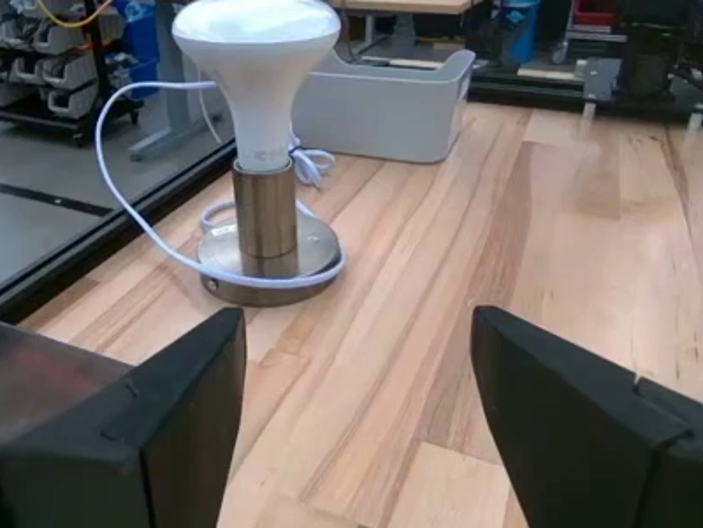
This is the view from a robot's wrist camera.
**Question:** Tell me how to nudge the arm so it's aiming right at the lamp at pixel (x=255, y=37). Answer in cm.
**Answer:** Left by 4.0 cm and up by 5.2 cm.

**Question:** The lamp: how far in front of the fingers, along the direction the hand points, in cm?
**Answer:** 21.3 cm.

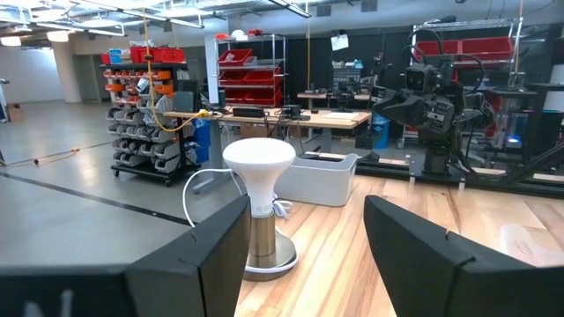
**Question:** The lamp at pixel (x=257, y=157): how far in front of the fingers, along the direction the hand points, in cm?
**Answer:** 23.2 cm.

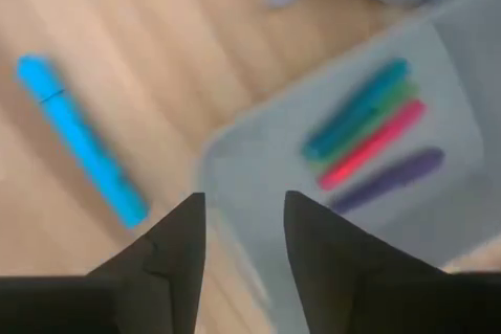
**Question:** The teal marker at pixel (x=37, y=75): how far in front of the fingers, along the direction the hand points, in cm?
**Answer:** 10.8 cm.

